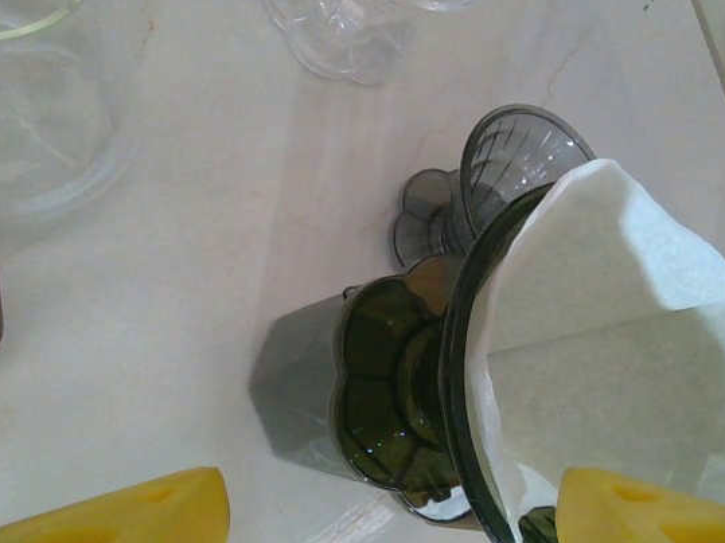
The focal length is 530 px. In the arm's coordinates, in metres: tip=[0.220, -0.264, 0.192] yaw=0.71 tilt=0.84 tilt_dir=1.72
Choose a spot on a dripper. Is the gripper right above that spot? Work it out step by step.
Dripper: at (398, 379)
Where the gripper would land: (198, 454)
Error right in the picture ≈ 0.045 m
Error up in the picture ≈ 0.027 m
Picture right, in the arm's axes = (cos(yaw), sin(yaw)) = (cos(0.71), sin(0.71)) = (0.758, 0.652)
Picture up, in the arm's axes = (-sin(yaw), cos(yaw)) = (-0.652, 0.758)
Move = error right × picture right + error up × picture up = 0.045 × (0.758, 0.652) + 0.027 × (-0.652, 0.758) = (0.017, 0.050) m
Target = tip + move = (0.220, -0.264) + (0.017, 0.050) = (0.237, -0.214) m
Distance to move = √(0.017² + 0.050²) = 0.053 m
Lined up (within 0.02 m)? 0.053 ≥ 0.02, so no
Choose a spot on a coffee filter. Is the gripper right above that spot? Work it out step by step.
Coffee filter: at (614, 339)
Where the gripper would land: (198, 454)
Error right in the picture ≈ 0.087 m
Error up in the picture ≈ 0.036 m
Picture right, in the arm's axes = (cos(yaw), sin(yaw)) = (cos(0.71), sin(0.71)) = (0.758, 0.652)
Picture up, in the arm's axes = (-sin(yaw), cos(yaw)) = (-0.652, 0.758)
Move = error right × picture right + error up × picture up = 0.087 × (0.758, 0.652) + 0.036 × (-0.652, 0.758) = (0.042, 0.084) m
Target = tip + move = (0.220, -0.264) + (0.042, 0.084) = (0.262, -0.180) m
Distance to move = √(0.042² + 0.084²) = 0.094 m
Lined up (within 0.02 m)? 0.094 ≥ 0.02, so no
